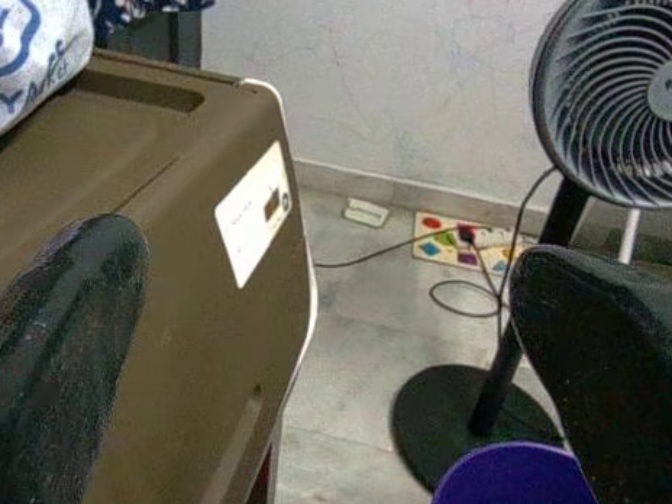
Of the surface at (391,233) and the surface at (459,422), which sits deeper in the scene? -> The surface at (391,233).
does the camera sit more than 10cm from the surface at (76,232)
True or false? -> False.
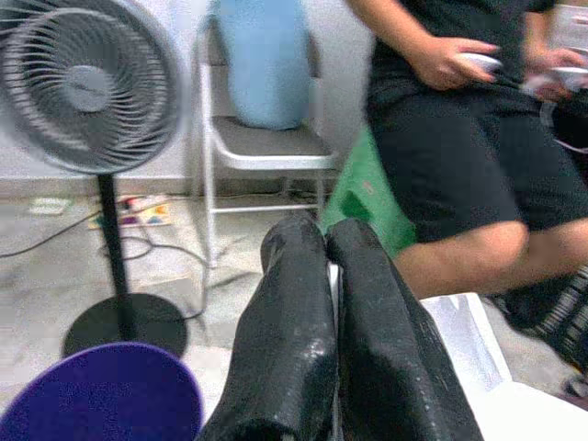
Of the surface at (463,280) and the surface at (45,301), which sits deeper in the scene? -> The surface at (45,301).
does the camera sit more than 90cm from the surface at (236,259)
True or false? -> True.
